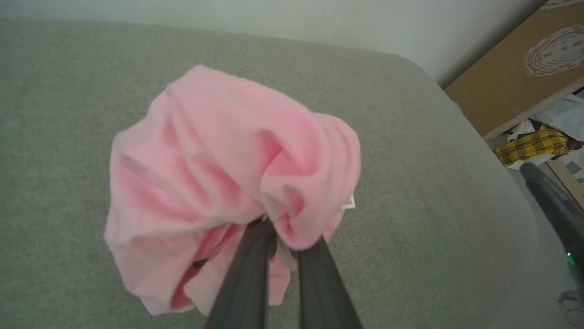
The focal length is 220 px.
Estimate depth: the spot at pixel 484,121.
33.9 inches

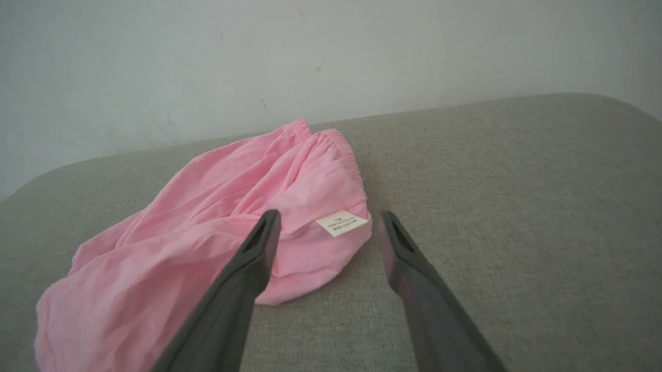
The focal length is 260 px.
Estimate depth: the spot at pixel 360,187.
7.4 inches

